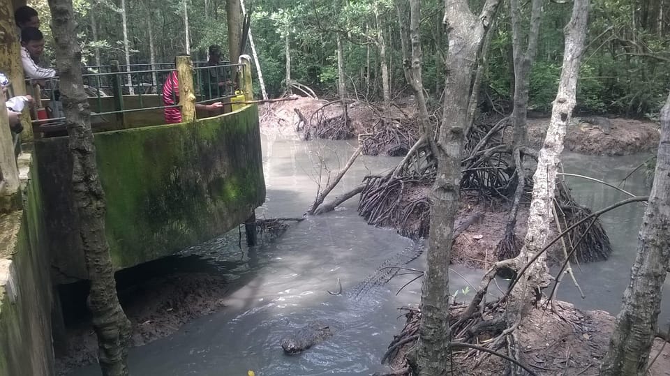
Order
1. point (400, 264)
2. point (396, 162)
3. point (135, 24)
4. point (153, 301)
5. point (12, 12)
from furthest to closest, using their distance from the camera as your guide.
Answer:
point (135, 24)
point (396, 162)
point (400, 264)
point (153, 301)
point (12, 12)

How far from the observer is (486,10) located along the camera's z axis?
328 centimetres

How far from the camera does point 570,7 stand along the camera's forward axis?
1972 cm

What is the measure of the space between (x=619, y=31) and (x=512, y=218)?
11.7 m

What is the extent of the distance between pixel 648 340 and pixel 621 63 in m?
17.5

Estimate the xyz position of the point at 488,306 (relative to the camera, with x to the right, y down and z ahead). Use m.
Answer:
(1.60, 1.24, 5.28)

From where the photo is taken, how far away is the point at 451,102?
129 inches

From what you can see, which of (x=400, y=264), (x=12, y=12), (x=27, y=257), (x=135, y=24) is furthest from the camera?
(x=135, y=24)

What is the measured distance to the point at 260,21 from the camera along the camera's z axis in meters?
28.8

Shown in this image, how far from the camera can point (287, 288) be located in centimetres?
769

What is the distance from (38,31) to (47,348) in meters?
3.66

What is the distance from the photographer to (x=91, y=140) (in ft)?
12.1

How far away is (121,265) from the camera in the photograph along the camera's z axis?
5.88m

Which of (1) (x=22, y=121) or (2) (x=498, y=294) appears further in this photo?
(2) (x=498, y=294)

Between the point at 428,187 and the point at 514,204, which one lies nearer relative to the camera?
the point at 514,204

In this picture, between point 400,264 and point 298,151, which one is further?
point 298,151

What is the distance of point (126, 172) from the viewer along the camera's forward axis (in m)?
5.89

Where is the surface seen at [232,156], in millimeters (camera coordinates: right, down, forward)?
(-1547, -475, 7664)

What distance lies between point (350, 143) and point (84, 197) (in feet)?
55.7

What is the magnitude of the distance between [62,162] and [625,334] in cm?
540

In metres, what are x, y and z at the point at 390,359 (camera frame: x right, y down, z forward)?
(0.60, 1.87, 5.51)

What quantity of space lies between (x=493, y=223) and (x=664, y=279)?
5966 millimetres

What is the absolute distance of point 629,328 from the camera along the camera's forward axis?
331cm
